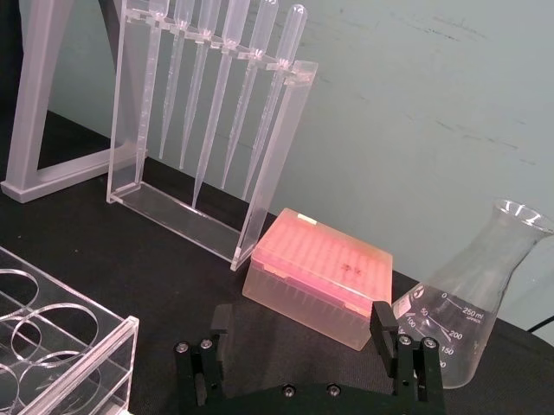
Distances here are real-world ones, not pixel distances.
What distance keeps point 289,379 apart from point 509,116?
0.56 metres

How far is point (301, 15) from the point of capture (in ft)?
0.77

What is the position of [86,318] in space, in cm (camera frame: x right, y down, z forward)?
(-13.0, 7.6, 23.3)

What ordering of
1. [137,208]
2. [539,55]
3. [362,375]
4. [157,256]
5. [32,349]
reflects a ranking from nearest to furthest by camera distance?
[32,349] < [362,375] < [157,256] < [137,208] < [539,55]

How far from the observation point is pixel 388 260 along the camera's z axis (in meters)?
0.31

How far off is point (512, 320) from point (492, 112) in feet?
1.37

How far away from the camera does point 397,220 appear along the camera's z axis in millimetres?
691

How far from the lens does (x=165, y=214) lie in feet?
1.17

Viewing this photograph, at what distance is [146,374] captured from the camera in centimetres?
21.3

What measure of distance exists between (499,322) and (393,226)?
13.47 inches

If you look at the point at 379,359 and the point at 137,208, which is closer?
the point at 379,359

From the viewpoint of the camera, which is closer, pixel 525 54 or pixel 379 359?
pixel 379 359

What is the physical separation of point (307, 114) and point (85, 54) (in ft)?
1.75

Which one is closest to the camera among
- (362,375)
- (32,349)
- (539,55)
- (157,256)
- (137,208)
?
(32,349)

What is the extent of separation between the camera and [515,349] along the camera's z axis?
333mm

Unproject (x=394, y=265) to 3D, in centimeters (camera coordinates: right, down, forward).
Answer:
(25.3, 12.5, 73.2)

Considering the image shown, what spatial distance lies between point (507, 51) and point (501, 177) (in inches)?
8.23

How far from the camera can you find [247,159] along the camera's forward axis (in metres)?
0.74

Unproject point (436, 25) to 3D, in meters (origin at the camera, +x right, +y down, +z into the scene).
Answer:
(0.256, -0.293, 0.540)

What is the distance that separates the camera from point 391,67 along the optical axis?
23.03 inches

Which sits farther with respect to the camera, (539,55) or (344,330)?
(539,55)

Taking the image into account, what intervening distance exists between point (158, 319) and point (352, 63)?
1.759ft

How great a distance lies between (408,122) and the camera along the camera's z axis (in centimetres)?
61.2
